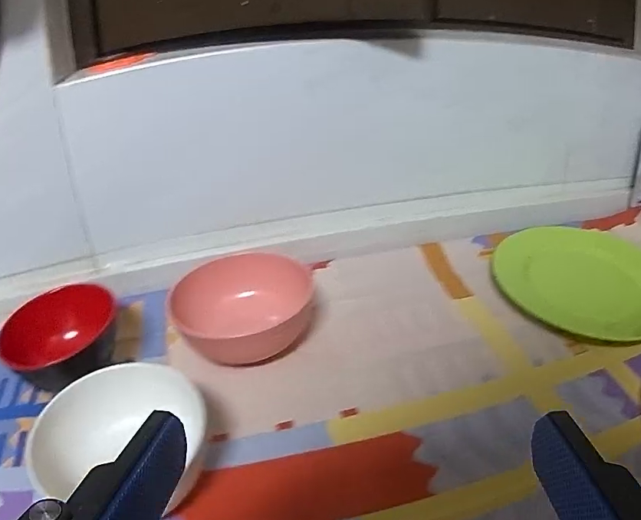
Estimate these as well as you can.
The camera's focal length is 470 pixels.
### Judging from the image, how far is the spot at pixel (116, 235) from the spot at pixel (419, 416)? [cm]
Approximately 34.4 centimetres

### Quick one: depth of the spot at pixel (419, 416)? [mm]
Approximately 327 millimetres

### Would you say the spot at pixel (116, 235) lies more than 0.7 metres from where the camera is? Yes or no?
No

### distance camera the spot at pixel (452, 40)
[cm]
Approximately 43.8 centimetres

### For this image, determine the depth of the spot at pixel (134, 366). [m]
Approximately 0.316 metres

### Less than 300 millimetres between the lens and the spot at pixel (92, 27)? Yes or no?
No

